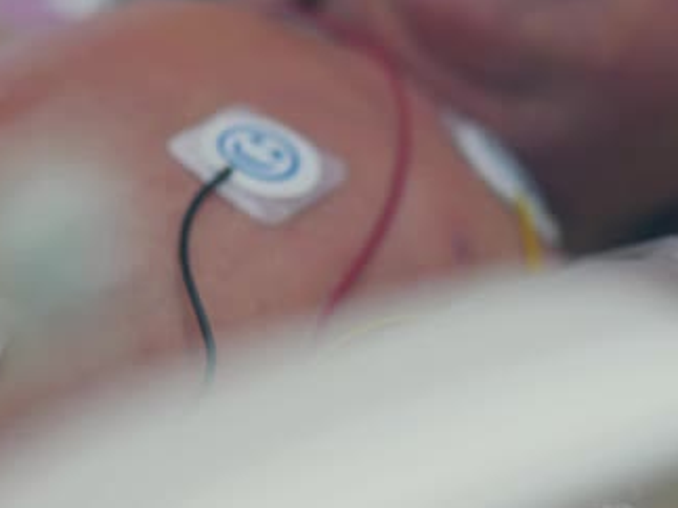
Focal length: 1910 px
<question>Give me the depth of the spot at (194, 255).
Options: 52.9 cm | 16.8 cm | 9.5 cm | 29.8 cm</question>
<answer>29.8 cm</answer>
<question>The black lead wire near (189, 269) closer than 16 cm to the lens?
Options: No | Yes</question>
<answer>No</answer>
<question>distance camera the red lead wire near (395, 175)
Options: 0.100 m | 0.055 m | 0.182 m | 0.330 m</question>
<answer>0.330 m</answer>
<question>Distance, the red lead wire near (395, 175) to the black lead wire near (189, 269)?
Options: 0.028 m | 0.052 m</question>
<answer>0.052 m</answer>
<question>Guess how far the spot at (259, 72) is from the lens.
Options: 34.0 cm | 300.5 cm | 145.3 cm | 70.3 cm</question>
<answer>34.0 cm</answer>
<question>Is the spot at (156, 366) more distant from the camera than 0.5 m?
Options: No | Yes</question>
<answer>No</answer>
